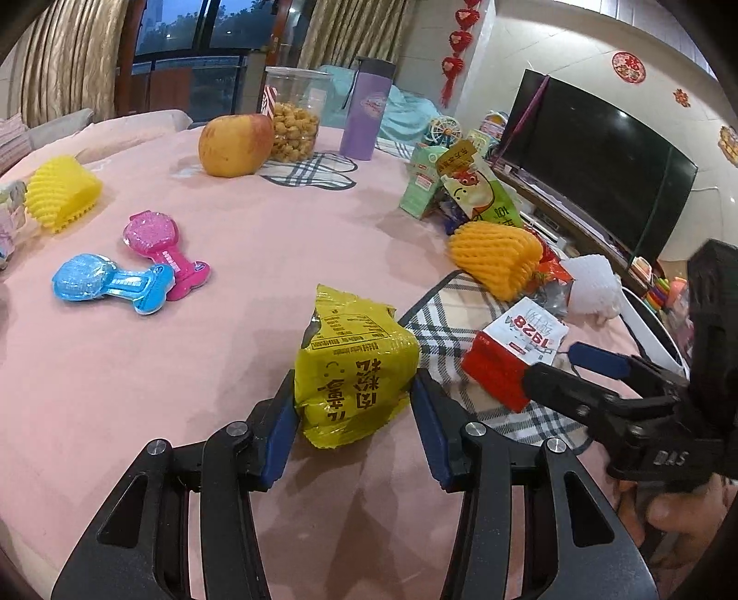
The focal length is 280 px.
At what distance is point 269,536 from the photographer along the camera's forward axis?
0.08m

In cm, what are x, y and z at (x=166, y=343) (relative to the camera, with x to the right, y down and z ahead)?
(-9.7, 2.0, 12.2)

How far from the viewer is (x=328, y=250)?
0.22m

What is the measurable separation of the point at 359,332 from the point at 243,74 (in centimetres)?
410.7

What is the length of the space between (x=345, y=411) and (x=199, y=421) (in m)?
0.06

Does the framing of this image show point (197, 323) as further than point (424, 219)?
No

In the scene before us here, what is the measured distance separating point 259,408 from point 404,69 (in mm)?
3105

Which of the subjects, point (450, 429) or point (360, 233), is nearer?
point (450, 429)

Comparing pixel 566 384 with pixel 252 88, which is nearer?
pixel 566 384

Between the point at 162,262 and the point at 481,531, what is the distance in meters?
0.21

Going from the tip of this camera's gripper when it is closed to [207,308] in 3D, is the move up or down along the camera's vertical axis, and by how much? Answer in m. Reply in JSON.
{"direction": "up", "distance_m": 0.032}

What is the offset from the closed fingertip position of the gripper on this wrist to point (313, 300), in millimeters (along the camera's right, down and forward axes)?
(-25, -37, 44)

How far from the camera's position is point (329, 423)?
0.10m

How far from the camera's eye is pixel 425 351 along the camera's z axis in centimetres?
16.5

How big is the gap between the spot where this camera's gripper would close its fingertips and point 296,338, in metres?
0.04

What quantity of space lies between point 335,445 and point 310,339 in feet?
0.14

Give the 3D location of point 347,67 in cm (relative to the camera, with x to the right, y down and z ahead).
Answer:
(-6.9, -216.9, 194.4)

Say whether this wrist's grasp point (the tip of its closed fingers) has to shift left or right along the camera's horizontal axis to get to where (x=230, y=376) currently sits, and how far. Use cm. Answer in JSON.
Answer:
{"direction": "left", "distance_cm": 5.8}

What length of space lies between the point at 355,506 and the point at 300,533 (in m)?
0.03

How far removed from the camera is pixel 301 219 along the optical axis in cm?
24.4

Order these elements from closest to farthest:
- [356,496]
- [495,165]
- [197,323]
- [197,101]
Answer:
1. [356,496]
2. [197,323]
3. [495,165]
4. [197,101]

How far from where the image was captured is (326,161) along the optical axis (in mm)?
401

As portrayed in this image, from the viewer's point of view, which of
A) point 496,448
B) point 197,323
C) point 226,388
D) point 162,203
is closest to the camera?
point 496,448

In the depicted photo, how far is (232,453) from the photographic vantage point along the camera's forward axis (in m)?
0.07

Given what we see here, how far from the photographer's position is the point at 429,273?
232mm

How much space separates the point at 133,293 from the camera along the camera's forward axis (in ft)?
0.42

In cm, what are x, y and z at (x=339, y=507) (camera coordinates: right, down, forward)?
(-0.6, 8.0, 9.2)
